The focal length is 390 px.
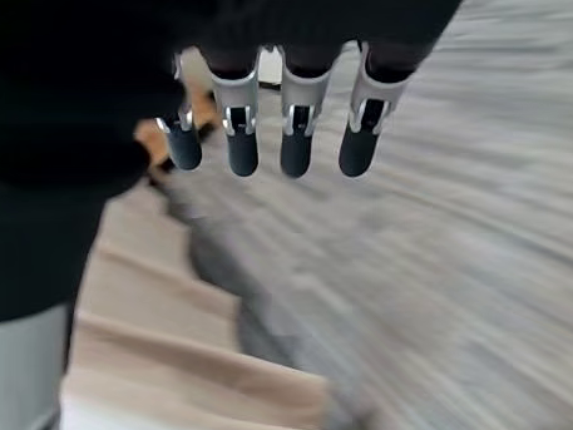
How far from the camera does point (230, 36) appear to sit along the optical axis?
7.3 cm

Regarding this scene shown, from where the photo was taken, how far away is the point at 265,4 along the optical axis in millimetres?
68

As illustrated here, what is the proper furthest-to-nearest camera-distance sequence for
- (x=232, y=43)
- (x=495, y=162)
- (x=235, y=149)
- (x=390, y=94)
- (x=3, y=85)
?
(x=495, y=162) > (x=235, y=149) > (x=390, y=94) > (x=232, y=43) > (x=3, y=85)

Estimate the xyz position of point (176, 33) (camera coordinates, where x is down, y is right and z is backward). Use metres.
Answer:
(-0.027, -0.017, -0.060)

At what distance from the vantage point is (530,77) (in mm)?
925

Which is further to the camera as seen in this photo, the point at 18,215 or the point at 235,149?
the point at 235,149

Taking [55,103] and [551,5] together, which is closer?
[55,103]

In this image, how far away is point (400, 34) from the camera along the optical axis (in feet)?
0.268

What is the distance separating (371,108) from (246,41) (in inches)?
2.99

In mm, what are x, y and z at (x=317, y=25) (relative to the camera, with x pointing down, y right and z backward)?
(-35, 6, -76)

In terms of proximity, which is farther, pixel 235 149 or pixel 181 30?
pixel 235 149

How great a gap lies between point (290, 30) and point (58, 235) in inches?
2.15

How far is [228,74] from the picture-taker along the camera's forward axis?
5.41 inches

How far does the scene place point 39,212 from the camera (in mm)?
55

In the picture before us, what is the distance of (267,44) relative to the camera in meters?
0.080

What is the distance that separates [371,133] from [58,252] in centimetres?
12.1

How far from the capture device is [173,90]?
0.212ft

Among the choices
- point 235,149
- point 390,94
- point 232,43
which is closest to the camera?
point 232,43

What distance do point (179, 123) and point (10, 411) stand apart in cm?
11.0

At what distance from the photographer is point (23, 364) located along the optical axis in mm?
66

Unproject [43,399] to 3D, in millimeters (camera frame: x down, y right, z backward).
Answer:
(35, -47, -71)

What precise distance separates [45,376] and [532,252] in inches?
30.33

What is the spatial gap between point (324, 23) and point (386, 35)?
0.014 metres
